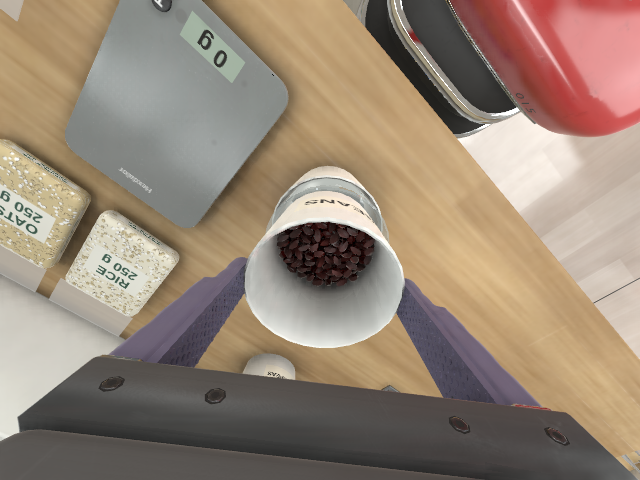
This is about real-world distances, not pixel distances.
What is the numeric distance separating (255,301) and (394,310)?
0.333 ft

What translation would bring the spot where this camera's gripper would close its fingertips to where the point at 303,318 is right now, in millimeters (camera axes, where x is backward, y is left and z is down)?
(-26, 16, 34)

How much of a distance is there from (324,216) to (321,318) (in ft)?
0.354

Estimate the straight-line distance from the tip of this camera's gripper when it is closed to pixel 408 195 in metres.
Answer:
0.197

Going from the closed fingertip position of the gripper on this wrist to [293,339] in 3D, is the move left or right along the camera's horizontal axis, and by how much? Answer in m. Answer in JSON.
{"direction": "left", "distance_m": 0.023}

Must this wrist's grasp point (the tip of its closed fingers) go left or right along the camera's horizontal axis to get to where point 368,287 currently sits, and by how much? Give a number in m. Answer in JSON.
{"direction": "right", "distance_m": 0.040}

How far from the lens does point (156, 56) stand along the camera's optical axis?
269 millimetres

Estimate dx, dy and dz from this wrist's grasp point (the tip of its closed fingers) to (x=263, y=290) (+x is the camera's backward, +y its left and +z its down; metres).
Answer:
(-0.010, 0.047, 0.008)

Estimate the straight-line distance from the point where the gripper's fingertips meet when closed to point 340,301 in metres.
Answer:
0.051

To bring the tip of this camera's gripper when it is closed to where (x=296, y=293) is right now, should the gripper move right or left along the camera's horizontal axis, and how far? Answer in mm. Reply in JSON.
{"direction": "left", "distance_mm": 24}

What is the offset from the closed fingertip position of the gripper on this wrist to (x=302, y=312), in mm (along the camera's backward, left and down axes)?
(-31, 17, 31)

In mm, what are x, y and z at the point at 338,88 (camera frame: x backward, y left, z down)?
(-291, -20, -162)

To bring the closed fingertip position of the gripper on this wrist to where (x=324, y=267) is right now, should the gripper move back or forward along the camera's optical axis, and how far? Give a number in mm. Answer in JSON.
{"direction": "forward", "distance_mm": 45}

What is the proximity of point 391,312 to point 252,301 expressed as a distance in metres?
0.101

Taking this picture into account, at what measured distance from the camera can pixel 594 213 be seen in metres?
1.234

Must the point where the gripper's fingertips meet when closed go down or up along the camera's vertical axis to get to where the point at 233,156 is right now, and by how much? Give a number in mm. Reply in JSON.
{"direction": "up", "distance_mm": 128}

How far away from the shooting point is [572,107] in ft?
1.054

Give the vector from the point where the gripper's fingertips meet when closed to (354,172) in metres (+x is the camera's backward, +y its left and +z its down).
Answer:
(-0.126, -0.040, -0.115)

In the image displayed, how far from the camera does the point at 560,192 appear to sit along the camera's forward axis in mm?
1195

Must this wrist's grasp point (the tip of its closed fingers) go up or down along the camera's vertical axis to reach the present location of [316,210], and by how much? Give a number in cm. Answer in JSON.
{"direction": "up", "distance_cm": 5.2}
